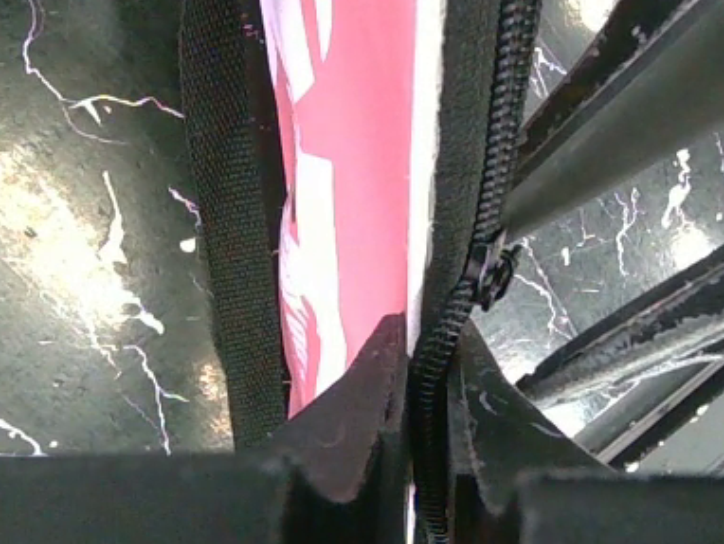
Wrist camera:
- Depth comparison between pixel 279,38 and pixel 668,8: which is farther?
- pixel 279,38
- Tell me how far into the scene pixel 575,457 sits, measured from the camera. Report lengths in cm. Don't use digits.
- eight centimetres
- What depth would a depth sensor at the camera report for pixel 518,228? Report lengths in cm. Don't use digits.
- twelve centimetres
